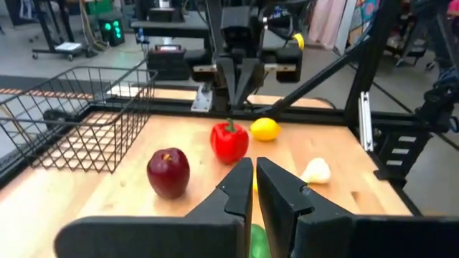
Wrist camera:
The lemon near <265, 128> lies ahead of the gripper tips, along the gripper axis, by 42.3 centimeters.
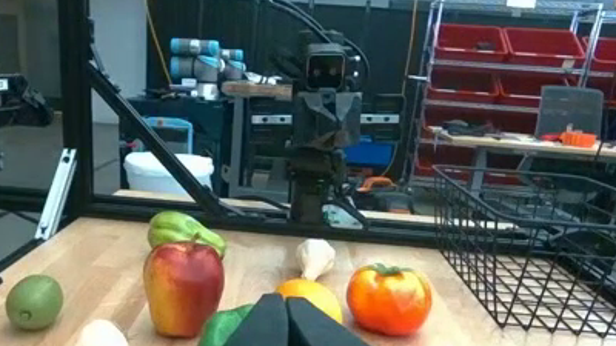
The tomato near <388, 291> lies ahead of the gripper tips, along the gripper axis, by 32.6 centimeters.
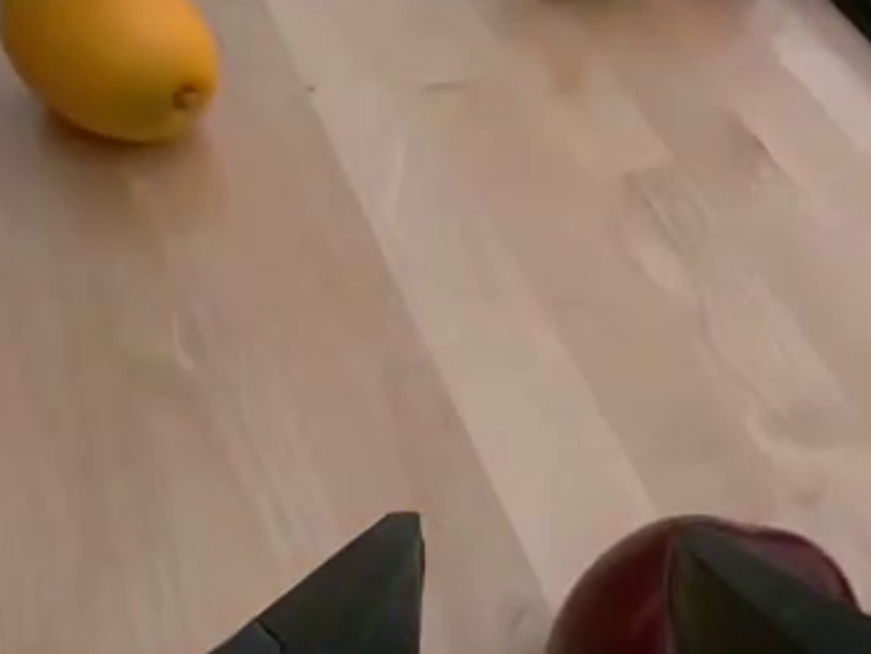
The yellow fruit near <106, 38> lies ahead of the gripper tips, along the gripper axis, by 19.6 centimeters.
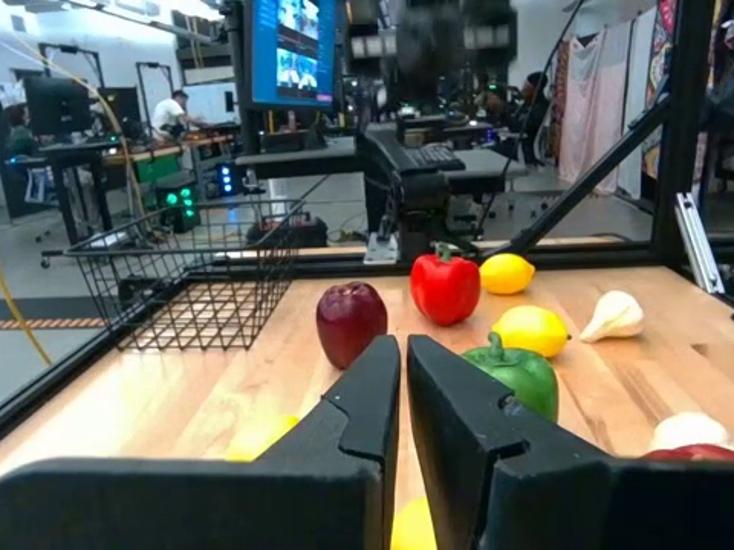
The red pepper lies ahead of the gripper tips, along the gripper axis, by 41.4 centimeters.
